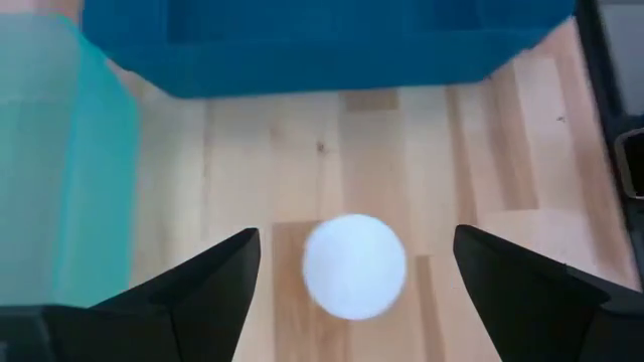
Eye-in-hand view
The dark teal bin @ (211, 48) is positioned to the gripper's left.
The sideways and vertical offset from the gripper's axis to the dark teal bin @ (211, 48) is 0.068 m to the left and 0.064 m up.
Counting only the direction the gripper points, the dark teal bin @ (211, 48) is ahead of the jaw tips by 0.083 m.
